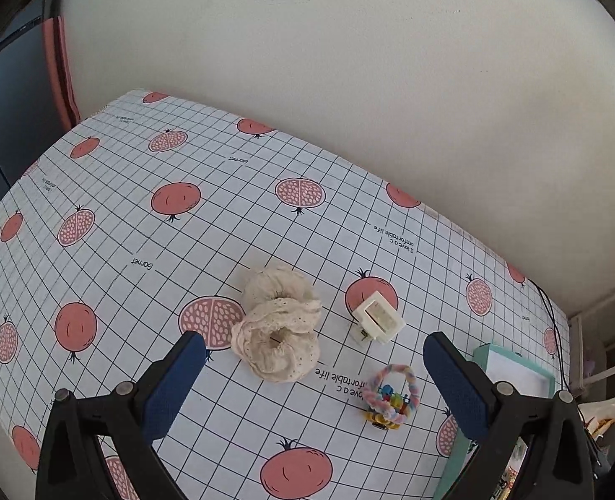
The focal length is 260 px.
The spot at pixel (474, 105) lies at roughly 284 millimetres from the camera.
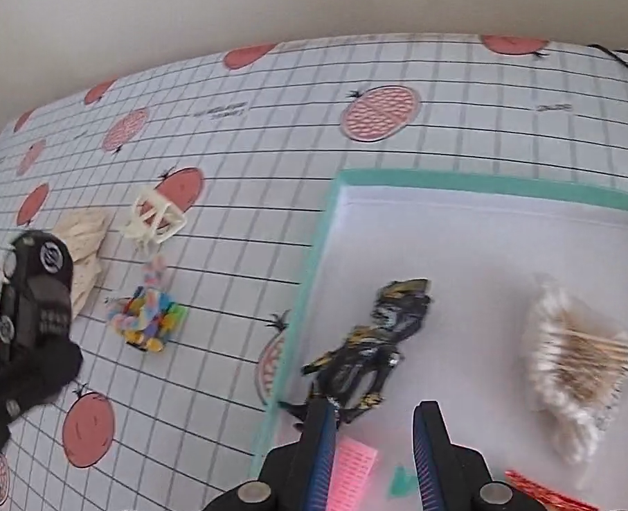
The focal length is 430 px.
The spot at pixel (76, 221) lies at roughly 352 millimetres from the camera.
